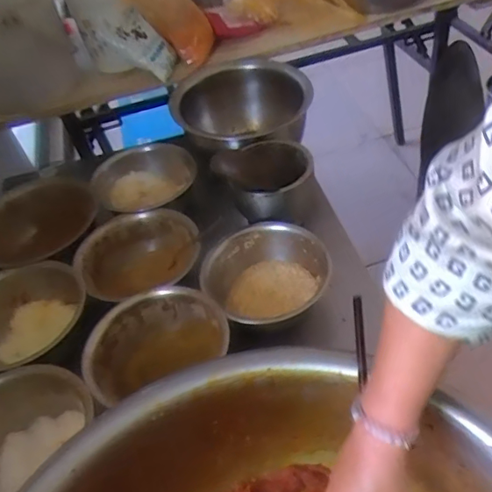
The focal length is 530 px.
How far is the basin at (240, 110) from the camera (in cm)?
106.1
